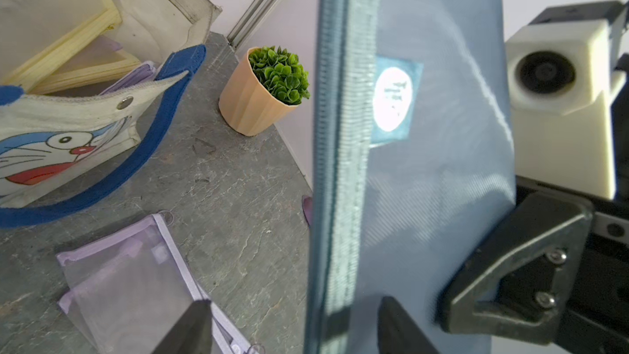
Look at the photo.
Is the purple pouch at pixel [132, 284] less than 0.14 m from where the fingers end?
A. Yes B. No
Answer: B
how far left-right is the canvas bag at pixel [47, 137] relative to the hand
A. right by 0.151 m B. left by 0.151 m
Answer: B
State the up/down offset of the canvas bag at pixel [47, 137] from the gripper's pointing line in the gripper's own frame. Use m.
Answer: up by 0.009 m
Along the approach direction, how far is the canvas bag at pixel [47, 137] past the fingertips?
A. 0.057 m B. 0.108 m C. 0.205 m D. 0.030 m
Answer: B
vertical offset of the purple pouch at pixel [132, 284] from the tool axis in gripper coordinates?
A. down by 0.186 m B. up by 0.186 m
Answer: A
